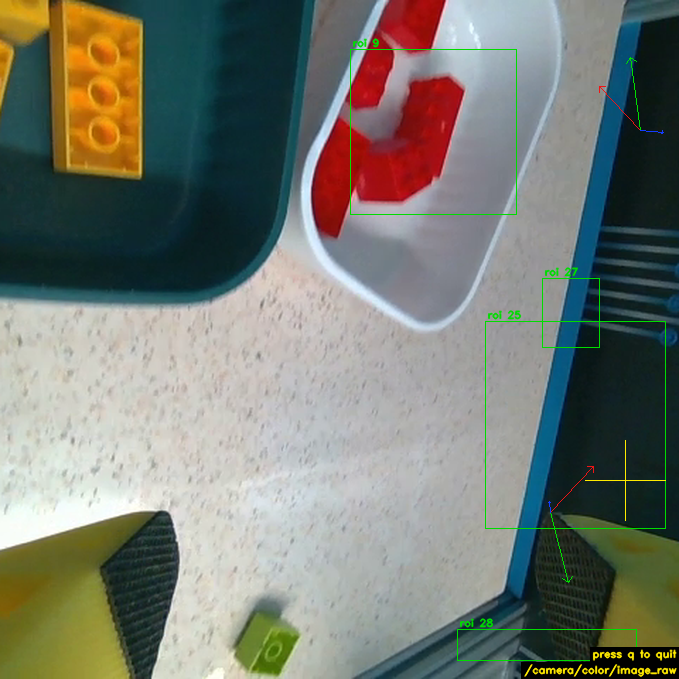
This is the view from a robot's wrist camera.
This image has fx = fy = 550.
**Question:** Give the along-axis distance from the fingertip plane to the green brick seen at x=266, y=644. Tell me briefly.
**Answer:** Approx. 16.7cm.

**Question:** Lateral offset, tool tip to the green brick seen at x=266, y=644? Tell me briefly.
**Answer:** Best guess: 6.0cm left.

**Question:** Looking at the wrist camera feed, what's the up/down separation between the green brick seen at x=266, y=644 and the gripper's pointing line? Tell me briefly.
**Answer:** That's 28.0cm down, gripper frame.

